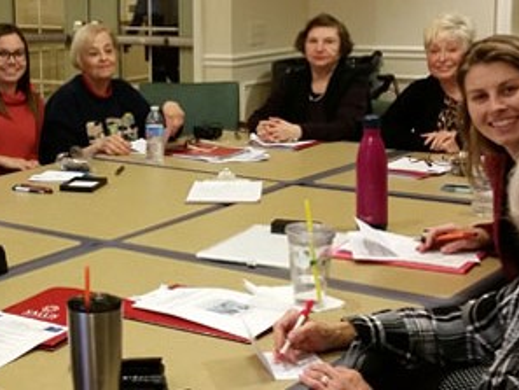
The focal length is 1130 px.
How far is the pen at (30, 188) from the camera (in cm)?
332.4
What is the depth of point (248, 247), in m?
2.48
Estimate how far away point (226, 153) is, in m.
3.95
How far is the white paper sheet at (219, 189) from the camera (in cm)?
318.4
